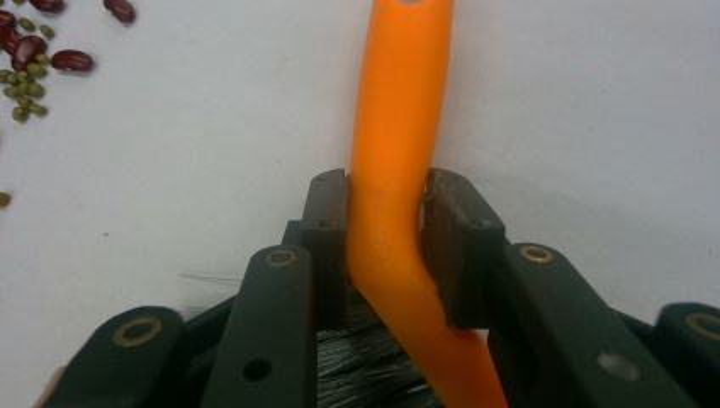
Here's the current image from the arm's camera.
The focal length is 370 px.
Taking depth into account, the surface at (488, 323) and the surface at (87, 213) are 13 cm apart.
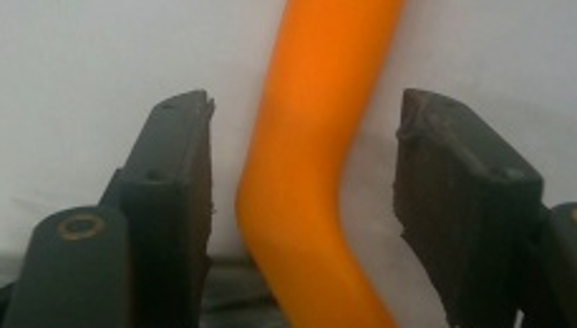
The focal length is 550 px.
Taking depth into account, the surface at (288, 46) and the surface at (321, 190) are 4 cm apart.
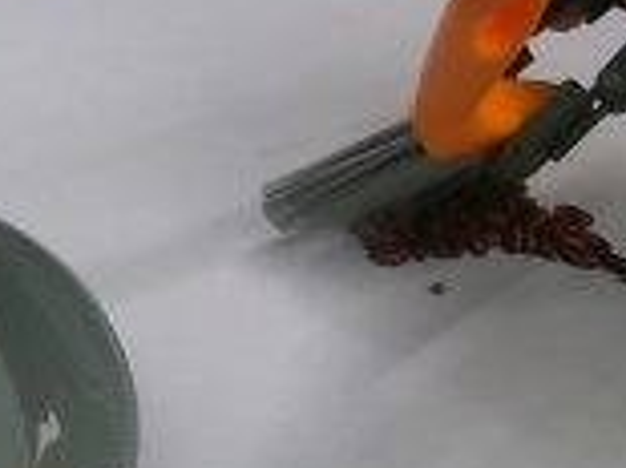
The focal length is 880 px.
Taking depth into account, the surface at (583, 365) and the surface at (22, 207) are 20 cm apart.
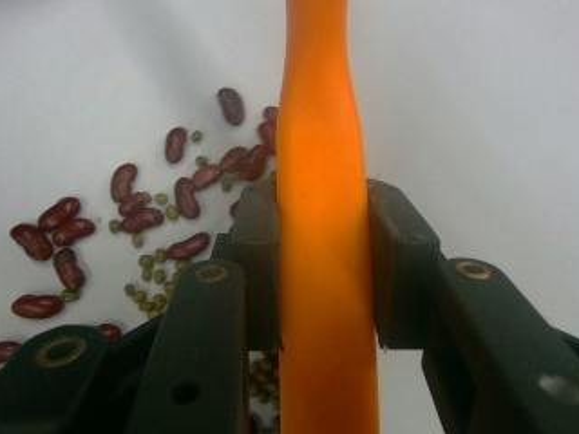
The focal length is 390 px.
Taking depth into account, the surface at (123, 270) and the surface at (458, 185) are 15 cm apart.
